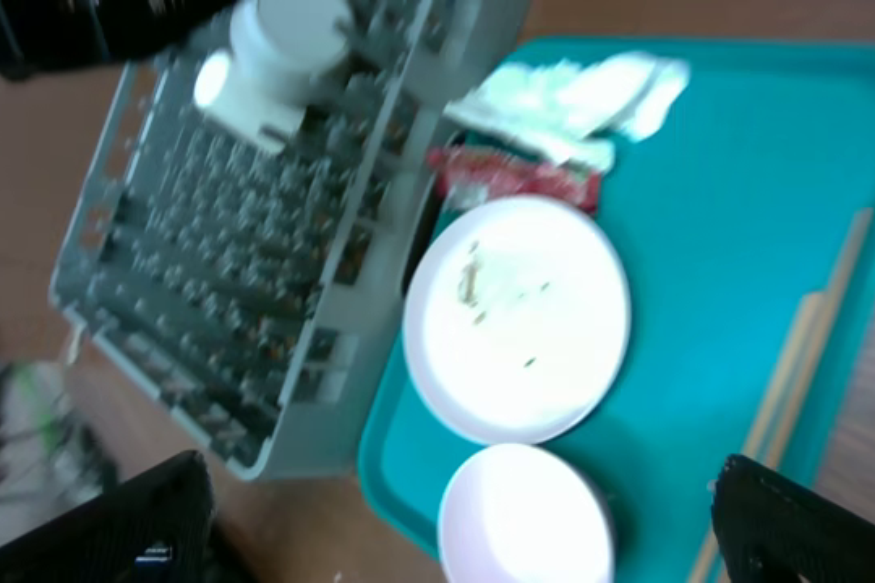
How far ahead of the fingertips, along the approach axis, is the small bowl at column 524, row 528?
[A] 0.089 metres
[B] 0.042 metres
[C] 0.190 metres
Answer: C
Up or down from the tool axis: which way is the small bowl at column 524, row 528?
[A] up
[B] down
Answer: B
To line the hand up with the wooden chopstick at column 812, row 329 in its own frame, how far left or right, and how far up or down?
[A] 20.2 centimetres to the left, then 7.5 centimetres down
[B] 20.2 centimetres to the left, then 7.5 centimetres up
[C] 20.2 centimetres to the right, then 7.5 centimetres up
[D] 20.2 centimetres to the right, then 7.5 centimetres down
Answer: D
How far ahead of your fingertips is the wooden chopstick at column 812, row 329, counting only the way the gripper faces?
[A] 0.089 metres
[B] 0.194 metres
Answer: B
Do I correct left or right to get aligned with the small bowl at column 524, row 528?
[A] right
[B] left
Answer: A
